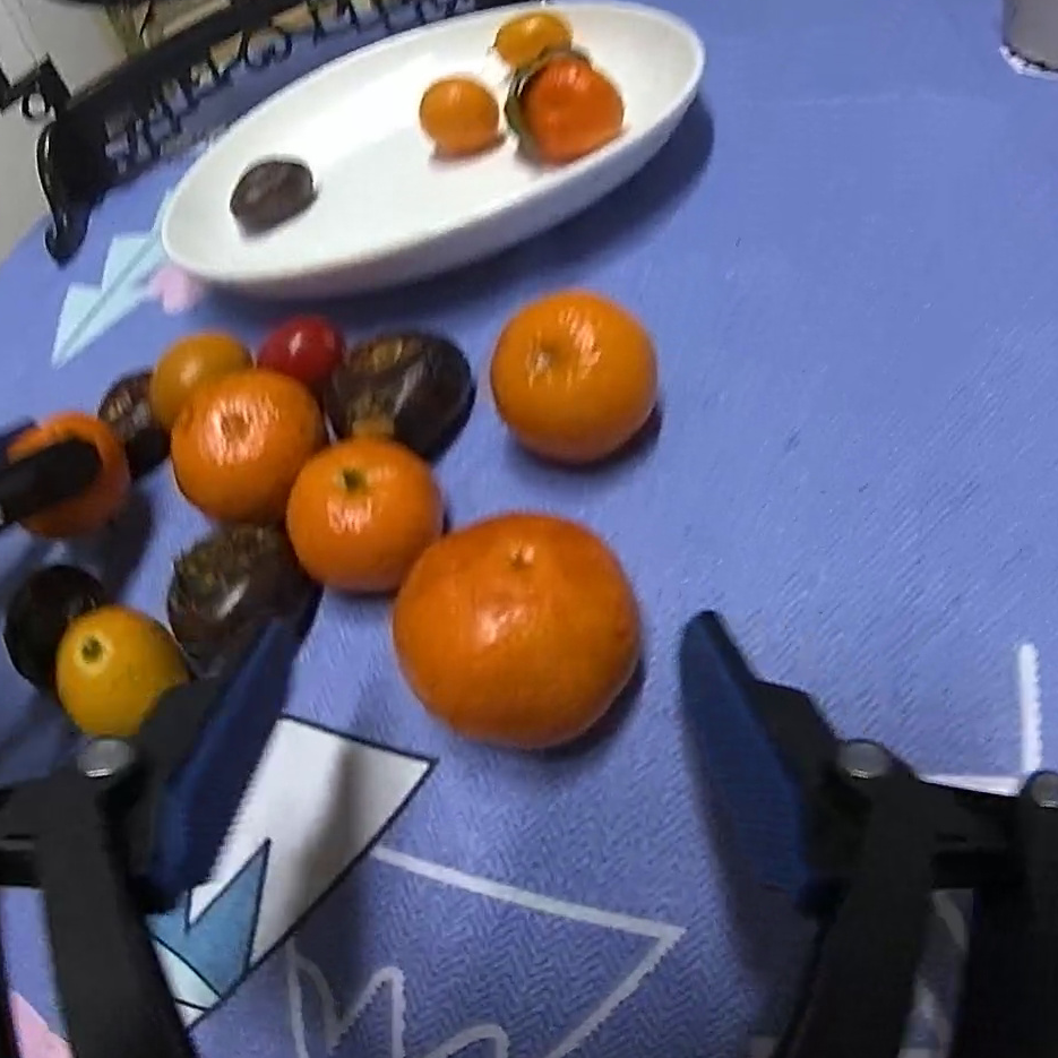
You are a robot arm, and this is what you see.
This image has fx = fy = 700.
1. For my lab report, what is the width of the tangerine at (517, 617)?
4.4 centimeters
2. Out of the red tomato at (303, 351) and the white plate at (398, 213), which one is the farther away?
the white plate
